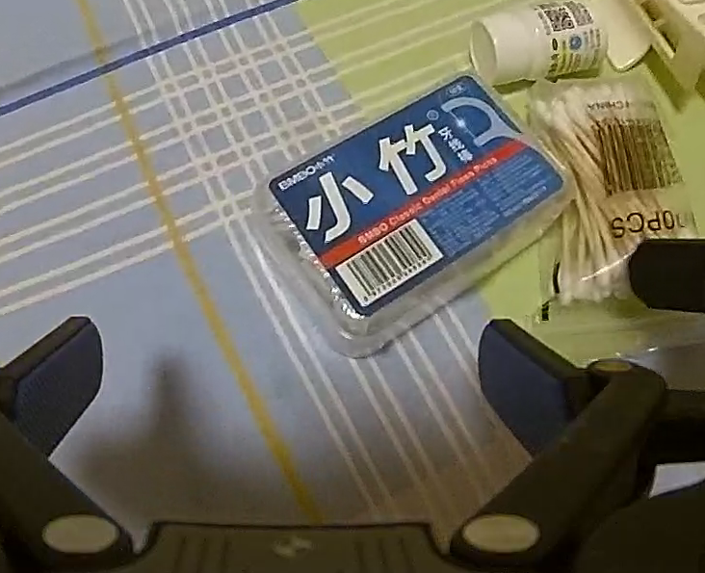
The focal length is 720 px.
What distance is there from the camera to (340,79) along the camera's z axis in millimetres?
246

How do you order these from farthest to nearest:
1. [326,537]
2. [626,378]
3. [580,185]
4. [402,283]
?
1. [580,185]
2. [402,283]
3. [626,378]
4. [326,537]

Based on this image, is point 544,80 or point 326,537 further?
point 544,80

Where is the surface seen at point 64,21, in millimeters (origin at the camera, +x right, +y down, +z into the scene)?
(-110, -98, 243)

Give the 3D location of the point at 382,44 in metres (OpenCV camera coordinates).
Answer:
(0.012, -0.088, 0.253)

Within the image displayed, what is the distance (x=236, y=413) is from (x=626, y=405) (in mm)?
133

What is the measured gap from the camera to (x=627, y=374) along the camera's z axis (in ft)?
0.34

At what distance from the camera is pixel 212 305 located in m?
0.21

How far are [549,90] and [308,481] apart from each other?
14.8 cm

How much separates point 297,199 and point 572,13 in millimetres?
124

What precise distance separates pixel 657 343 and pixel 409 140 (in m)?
0.10

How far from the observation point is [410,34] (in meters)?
0.26

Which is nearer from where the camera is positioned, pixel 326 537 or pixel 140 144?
pixel 326 537

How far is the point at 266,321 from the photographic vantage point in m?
0.21

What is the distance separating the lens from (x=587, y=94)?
0.23m

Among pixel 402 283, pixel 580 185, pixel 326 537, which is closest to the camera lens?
pixel 326 537

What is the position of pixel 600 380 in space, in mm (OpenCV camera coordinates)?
(38, 15, 105)

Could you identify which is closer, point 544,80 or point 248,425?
point 248,425

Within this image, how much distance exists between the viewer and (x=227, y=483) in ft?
0.64

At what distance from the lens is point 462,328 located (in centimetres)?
21.8

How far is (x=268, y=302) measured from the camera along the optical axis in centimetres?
21.6

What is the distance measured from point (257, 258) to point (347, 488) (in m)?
0.07

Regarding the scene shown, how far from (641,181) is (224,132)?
0.453 feet
